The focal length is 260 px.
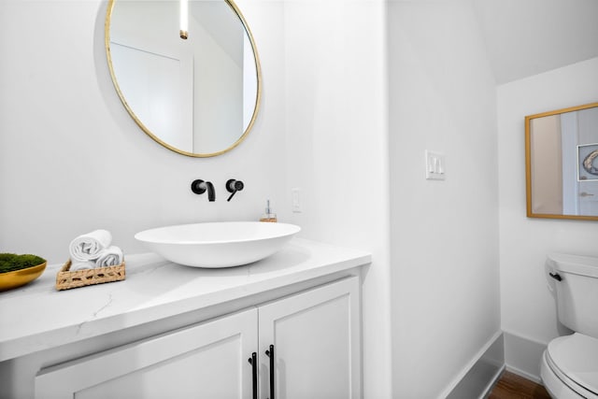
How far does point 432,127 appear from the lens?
3.66 feet

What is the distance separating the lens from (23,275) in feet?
1.94

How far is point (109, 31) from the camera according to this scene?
90 centimetres

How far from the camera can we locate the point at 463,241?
1304 millimetres

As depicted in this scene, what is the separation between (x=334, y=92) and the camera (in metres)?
1.08

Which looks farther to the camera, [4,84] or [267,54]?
[267,54]

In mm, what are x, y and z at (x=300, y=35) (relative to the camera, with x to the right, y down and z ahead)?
(7, -814, 1272)

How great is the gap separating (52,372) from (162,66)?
100cm

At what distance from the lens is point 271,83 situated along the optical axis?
132 cm

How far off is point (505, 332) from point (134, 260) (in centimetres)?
209

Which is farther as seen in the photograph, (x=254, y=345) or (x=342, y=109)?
(x=342, y=109)

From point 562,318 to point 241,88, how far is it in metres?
1.96

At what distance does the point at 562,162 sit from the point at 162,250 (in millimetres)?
1924

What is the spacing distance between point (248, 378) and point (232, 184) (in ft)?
2.41

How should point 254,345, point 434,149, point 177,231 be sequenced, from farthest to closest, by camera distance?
point 434,149, point 177,231, point 254,345

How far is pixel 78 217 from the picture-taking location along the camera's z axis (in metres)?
0.84

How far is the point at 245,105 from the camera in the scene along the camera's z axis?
4.01ft

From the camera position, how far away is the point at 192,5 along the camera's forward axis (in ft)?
3.53

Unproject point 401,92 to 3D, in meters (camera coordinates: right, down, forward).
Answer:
(0.38, -0.40, 0.96)

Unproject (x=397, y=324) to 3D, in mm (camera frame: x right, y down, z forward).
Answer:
(358, 454, 933)

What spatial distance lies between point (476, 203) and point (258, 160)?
3.93ft

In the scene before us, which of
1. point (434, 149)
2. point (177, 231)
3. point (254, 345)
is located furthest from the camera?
point (434, 149)

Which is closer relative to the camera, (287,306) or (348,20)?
(287,306)
